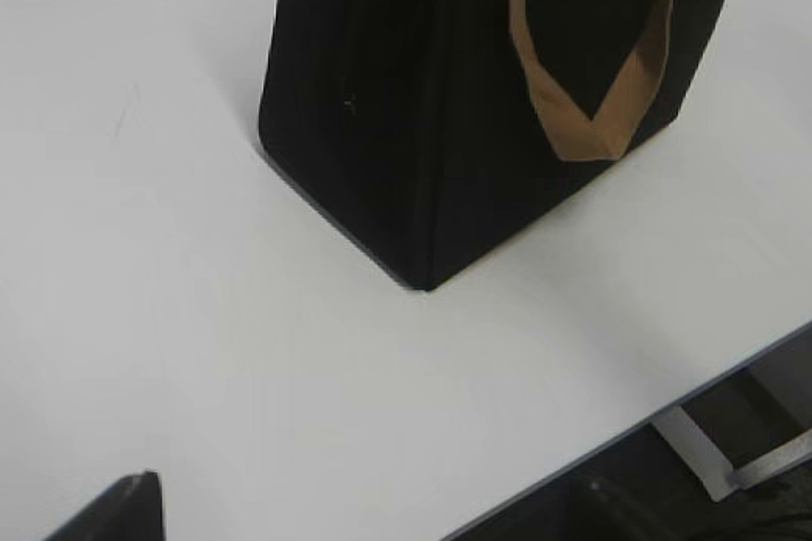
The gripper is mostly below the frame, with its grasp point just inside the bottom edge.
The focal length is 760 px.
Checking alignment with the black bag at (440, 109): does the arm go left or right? Right
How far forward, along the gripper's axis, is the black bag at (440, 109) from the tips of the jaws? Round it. 0.26 m
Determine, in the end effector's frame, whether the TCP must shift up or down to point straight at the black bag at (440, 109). Up
